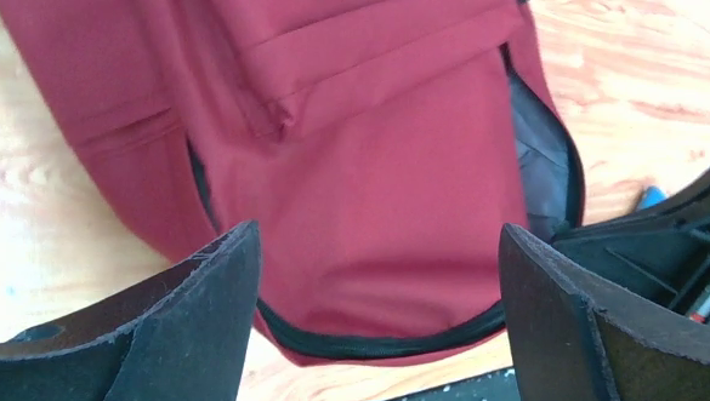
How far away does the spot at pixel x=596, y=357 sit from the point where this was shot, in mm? 80 millimeters.
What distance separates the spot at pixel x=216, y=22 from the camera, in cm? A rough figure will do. 24 centimeters.
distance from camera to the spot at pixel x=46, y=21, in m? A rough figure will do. 0.25 meters.
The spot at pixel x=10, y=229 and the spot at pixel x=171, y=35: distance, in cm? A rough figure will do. 15 centimeters.
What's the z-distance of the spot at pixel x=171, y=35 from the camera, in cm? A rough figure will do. 24 centimeters.
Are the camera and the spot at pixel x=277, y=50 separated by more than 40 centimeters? No.
